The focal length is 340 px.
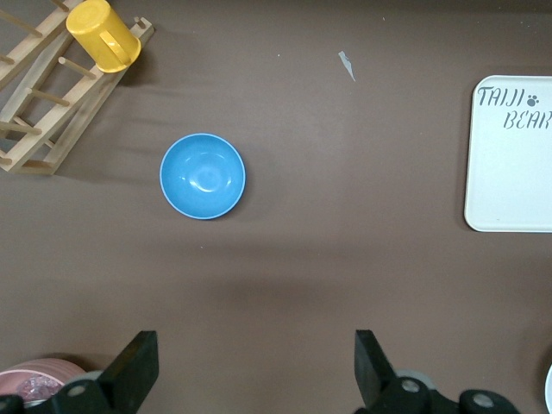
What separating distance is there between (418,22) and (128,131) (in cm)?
52.2

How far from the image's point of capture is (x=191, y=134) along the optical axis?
1.866ft

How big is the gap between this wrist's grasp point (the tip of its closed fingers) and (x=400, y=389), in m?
0.079

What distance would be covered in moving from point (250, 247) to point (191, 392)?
0.296m

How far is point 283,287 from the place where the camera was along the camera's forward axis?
1.956 ft

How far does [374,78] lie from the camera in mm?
562

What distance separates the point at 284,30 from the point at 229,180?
26.6 centimetres

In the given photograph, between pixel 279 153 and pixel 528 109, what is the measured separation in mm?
431

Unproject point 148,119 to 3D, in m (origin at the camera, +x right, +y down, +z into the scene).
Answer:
(-0.222, -0.156, 0.567)

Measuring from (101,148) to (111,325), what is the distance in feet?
1.039

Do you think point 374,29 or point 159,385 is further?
point 159,385

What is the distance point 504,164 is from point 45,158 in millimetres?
793

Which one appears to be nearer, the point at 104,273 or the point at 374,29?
the point at 374,29

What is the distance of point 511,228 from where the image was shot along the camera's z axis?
58.7cm

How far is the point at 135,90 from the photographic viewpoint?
562 millimetres

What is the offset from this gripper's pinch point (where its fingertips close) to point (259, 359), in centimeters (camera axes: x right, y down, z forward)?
(-2.6, 20.9, 44.5)

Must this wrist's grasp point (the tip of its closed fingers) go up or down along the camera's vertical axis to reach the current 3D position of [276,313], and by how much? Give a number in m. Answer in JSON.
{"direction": "down", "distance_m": 0.122}

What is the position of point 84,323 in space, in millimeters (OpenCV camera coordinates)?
(-352, 205, 602)

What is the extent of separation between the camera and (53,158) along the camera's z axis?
0.553 m

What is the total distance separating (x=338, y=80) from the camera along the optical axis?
22.11 inches

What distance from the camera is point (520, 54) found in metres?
0.559

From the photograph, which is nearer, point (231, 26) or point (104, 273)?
point (231, 26)

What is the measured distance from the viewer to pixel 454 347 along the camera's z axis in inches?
23.95

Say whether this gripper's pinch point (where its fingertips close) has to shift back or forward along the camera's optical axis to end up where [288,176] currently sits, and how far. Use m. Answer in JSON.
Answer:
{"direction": "forward", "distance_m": 0.413}

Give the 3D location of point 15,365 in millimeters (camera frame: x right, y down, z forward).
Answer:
(-481, 282, 608)
